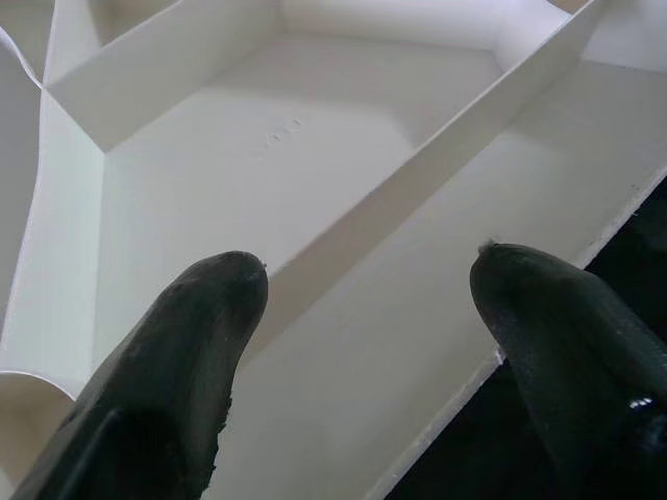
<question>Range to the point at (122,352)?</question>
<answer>6.2 centimetres.</answer>
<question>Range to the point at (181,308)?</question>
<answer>6.8 centimetres.</answer>
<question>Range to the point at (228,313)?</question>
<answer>7.6 centimetres.</answer>
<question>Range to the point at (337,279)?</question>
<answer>14.2 centimetres.</answer>
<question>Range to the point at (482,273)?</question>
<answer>9.4 centimetres.</answer>
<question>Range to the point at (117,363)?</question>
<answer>6.0 centimetres.</answer>
